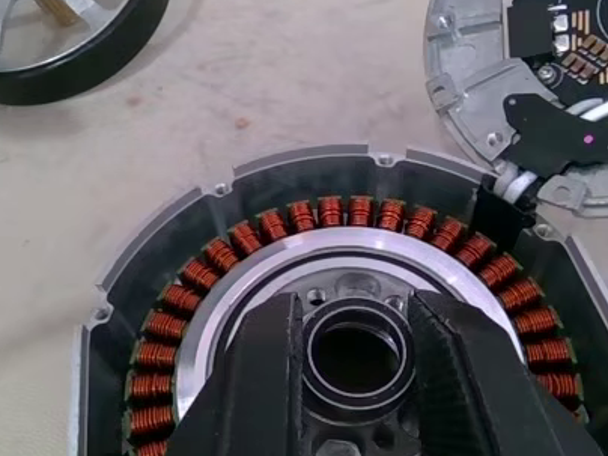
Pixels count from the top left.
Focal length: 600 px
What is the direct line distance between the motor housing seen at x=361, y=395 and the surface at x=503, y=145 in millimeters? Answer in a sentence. My estimate is 60 mm.
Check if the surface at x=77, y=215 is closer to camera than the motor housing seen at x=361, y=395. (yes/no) No.
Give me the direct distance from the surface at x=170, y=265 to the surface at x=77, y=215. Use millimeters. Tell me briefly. ~46 mm
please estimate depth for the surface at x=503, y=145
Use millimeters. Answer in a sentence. Its depth is about 119 mm.
